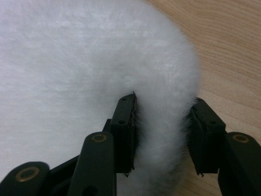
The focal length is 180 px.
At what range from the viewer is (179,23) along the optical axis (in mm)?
117

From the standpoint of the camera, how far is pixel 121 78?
0.307ft

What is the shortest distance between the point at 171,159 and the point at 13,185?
0.206 ft

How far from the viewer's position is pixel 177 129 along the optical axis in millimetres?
86

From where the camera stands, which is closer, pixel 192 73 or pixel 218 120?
pixel 218 120

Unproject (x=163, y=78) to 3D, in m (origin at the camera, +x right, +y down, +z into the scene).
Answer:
(0.017, -0.010, 0.090)

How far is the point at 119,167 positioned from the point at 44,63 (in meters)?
0.066

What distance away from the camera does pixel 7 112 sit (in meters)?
0.098

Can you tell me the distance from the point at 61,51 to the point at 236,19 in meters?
0.113

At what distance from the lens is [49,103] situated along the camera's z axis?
0.096m

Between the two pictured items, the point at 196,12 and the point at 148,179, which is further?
the point at 196,12

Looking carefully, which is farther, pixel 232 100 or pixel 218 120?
pixel 232 100

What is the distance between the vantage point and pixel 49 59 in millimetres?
96

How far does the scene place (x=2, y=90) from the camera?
0.323 ft

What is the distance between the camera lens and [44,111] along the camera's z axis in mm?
96

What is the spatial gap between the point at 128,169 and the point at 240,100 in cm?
8.7

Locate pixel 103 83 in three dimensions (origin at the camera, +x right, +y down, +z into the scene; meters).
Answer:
(-0.014, -0.007, 0.095)

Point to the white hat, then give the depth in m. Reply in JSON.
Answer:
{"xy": [73, 61], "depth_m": 0.095}
